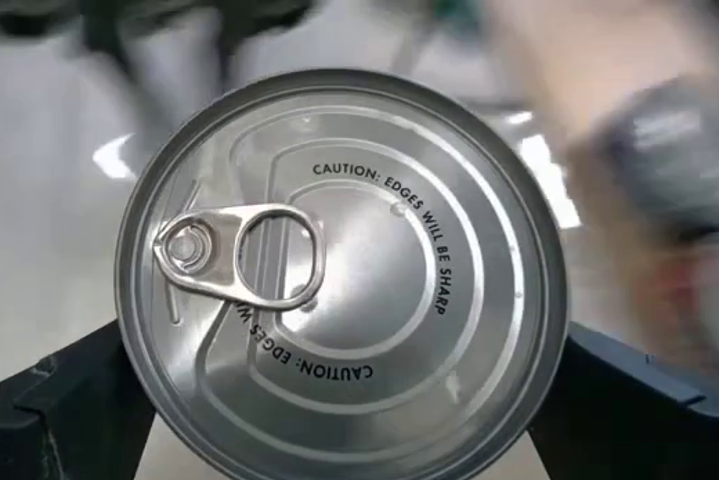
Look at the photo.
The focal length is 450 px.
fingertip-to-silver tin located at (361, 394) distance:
3 cm.
